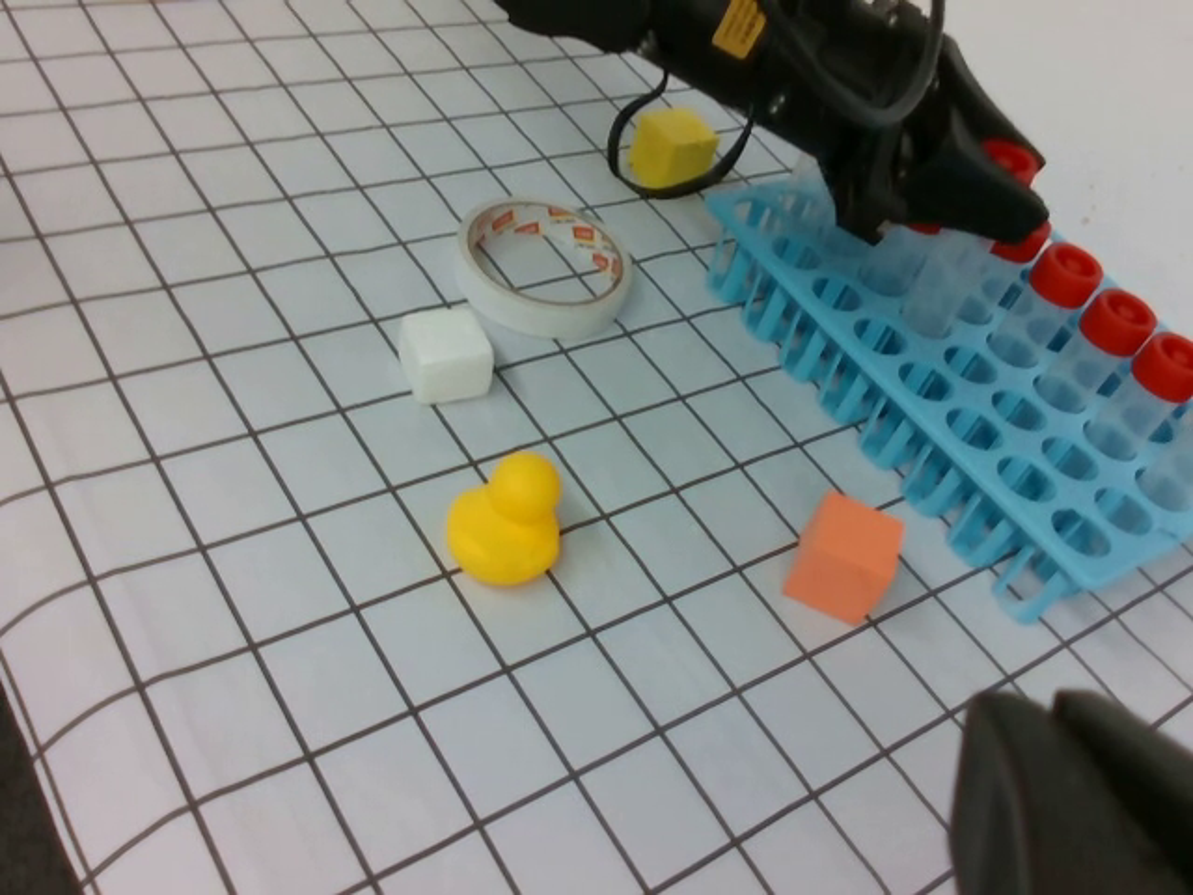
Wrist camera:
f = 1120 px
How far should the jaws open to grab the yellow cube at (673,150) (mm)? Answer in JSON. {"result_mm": 50}
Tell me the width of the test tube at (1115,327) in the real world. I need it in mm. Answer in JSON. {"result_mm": 24}
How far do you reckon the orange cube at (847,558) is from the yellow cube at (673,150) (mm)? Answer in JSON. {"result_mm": 301}
